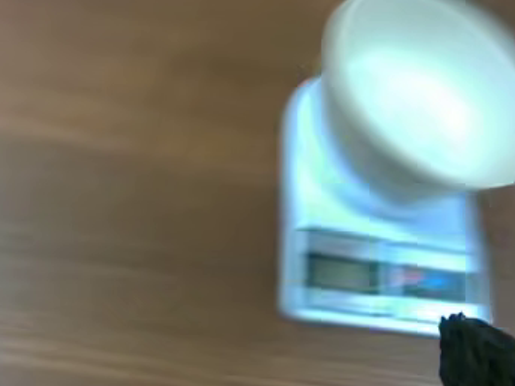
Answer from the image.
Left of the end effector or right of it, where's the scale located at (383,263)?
Right.
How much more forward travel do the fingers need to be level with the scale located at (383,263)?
Roughly 21.1 centimetres.
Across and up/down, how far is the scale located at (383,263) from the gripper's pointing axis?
11.2 centimetres right, 14.3 centimetres down.
